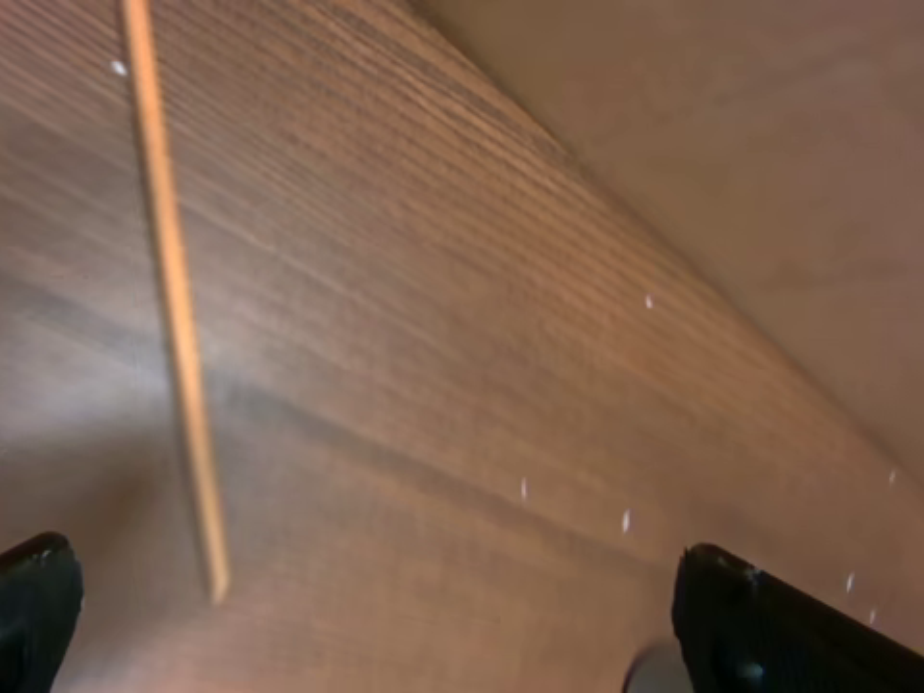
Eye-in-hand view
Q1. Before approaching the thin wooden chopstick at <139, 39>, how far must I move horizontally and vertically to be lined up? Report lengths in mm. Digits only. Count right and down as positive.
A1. -74, -73

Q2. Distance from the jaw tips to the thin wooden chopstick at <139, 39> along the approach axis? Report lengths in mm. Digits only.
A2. 146

